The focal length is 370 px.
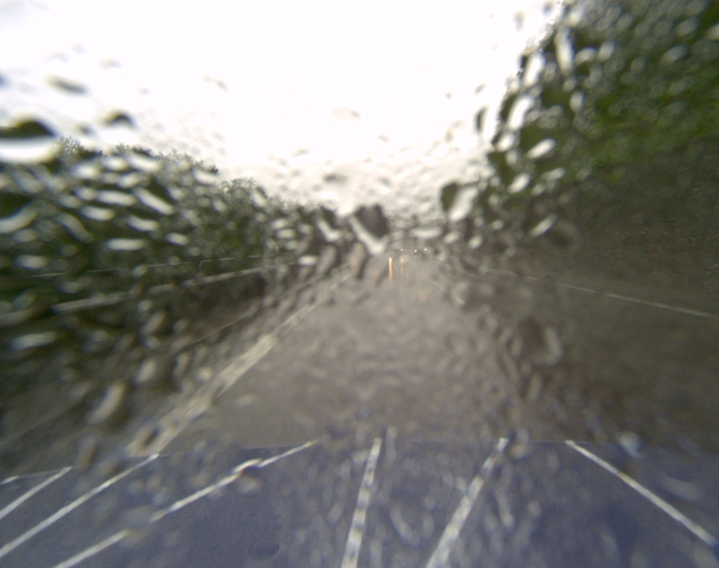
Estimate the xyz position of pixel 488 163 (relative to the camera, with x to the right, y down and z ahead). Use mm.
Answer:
(24891, -23158, 68500)

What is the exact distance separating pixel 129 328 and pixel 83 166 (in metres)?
23.8

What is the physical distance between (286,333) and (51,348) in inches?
147

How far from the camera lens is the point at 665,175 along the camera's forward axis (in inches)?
406

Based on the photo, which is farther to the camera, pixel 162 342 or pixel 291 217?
pixel 291 217

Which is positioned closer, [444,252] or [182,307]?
[182,307]

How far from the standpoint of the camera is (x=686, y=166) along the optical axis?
9571 mm

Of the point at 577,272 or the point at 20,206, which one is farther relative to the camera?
the point at 20,206

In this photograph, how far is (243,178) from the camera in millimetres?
56949

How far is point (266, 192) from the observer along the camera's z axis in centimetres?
6985

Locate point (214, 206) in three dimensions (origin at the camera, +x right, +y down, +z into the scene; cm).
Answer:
(-1445, -783, 3761)

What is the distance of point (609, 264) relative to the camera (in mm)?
12040

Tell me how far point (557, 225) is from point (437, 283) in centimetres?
702

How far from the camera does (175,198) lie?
28066 millimetres

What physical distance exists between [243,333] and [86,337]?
116 inches

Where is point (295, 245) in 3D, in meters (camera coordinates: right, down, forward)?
(-9.63, -6.14, 57.51)

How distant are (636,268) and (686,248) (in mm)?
1787

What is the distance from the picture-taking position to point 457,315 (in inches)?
336

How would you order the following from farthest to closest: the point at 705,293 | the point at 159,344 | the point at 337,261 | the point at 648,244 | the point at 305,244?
the point at 305,244 > the point at 337,261 > the point at 648,244 > the point at 705,293 > the point at 159,344

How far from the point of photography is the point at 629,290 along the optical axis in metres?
10.4

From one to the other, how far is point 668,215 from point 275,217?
68250 mm

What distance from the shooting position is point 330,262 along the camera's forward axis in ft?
75.6

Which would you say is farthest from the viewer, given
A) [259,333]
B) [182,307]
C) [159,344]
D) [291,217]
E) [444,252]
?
[291,217]
